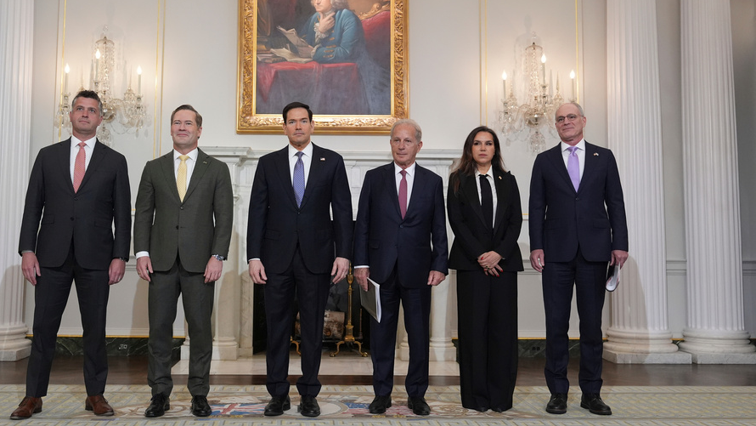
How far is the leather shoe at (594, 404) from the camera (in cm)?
485.8
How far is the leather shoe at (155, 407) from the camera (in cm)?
460.5
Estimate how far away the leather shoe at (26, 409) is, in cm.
458.3
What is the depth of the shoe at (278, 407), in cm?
473.6
